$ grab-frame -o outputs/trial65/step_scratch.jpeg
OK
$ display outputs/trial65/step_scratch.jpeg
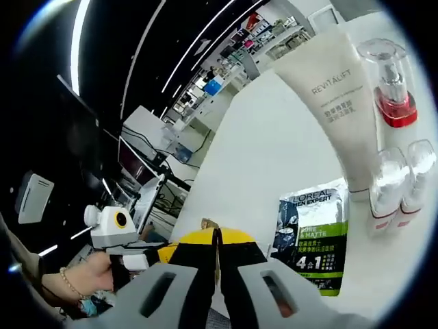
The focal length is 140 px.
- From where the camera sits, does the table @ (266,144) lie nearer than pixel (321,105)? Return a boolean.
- False
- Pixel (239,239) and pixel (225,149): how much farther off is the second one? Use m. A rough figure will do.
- About 0.47 m.
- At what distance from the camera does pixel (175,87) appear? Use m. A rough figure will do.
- About 5.01 m.
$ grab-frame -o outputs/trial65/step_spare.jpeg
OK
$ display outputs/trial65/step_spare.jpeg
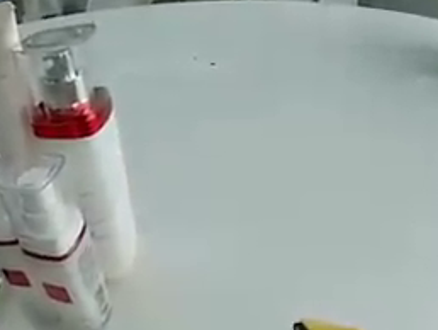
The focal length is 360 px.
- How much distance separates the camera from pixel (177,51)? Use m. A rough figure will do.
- About 0.62 m.
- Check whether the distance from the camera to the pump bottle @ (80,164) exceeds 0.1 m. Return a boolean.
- True
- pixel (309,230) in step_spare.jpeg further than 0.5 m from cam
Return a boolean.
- False
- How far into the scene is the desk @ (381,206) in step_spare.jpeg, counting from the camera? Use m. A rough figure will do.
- About 0.29 m.
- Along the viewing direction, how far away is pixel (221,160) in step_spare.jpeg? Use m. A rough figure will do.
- About 0.35 m.
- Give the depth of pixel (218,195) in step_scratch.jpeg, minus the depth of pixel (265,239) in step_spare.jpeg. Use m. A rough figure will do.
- 0.14 m.
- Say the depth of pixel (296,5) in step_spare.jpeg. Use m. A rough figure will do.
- About 0.98 m.
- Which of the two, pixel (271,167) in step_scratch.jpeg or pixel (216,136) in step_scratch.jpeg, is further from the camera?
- Pixel (216,136) in step_scratch.jpeg.
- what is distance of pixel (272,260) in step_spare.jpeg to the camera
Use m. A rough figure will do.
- About 0.25 m.
